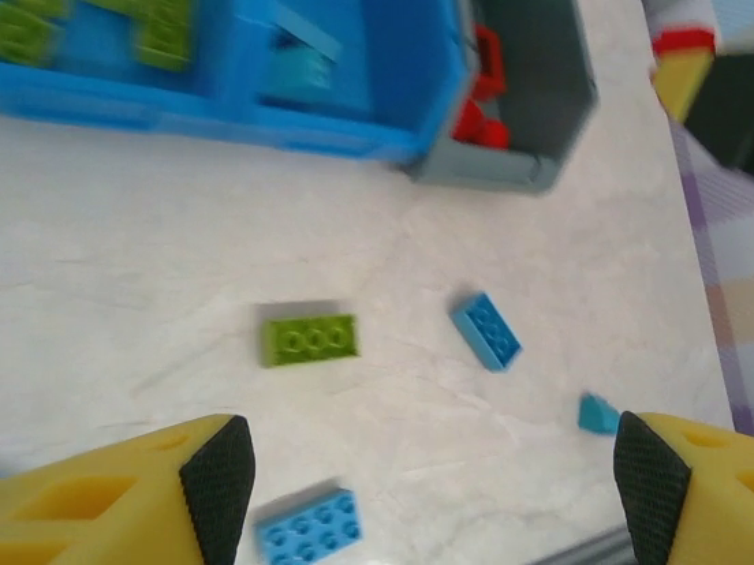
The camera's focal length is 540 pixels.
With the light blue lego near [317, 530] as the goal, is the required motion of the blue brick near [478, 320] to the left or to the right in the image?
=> Left.
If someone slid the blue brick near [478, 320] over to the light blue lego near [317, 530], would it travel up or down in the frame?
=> Down.
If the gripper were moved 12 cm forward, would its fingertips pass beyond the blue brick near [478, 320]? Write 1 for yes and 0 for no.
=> 0
